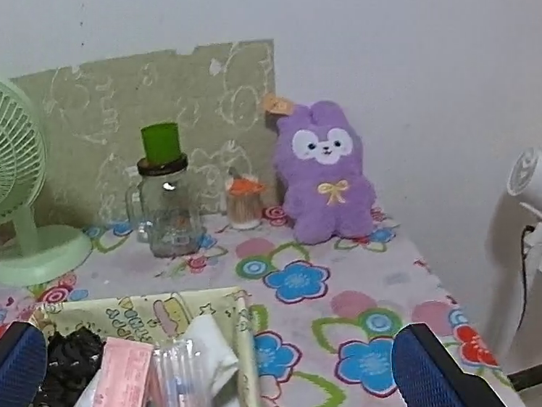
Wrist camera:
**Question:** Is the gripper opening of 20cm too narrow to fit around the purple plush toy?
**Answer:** no

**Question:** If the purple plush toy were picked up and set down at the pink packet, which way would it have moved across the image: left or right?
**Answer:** left

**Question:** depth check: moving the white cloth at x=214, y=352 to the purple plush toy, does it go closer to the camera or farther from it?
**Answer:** farther

